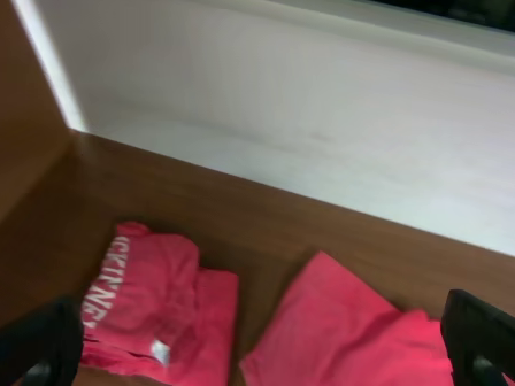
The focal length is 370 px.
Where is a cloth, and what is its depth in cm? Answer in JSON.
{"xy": [158, 309], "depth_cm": 56.0}
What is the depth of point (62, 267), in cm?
63.3
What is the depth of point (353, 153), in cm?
65.5
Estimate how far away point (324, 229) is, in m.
0.730
